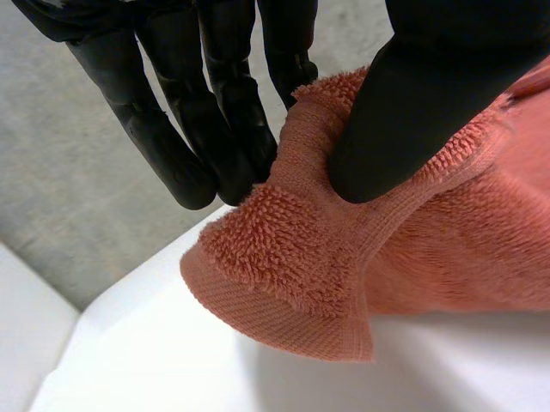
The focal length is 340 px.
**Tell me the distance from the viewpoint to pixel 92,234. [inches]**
About 21.8 inches

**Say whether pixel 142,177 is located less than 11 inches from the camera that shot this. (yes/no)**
No

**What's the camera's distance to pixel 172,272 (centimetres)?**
About 47.6 centimetres

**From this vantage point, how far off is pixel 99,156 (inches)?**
About 20.1 inches

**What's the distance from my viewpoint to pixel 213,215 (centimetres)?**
About 59.4 centimetres

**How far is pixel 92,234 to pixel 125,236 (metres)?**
About 0.051 metres

